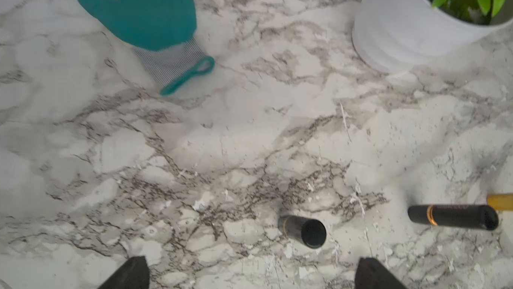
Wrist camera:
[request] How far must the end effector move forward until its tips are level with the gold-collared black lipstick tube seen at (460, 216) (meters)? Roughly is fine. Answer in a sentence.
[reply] The approach depth from the fingertips to the gold-collared black lipstick tube seen at (460, 216) is about 0.10 m.
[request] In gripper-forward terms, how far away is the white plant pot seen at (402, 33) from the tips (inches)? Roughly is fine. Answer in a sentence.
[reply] The fingertips would come level with the white plant pot seen at (402, 33) after a forward move of 7 in.
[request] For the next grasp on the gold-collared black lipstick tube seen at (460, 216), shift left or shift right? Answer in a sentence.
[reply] With respect to the fingers, the gold-collared black lipstick tube seen at (460, 216) is located on the right.
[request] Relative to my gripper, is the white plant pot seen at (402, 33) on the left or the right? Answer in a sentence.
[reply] In this image, the white plant pot seen at (402, 33) sits on the gripper's right.
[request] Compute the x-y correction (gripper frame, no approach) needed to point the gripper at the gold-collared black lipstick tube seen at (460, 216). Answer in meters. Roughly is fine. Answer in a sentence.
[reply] In the end effector's frame, pointing the fingers straight at the gold-collared black lipstick tube seen at (460, 216) calls for a shift of 0.18 m right and 0.08 m down.
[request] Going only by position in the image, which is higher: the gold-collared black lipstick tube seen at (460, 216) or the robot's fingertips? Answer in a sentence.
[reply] In the image, the gold-collared black lipstick tube seen at (460, 216) appears higher than the robot's fingertips.
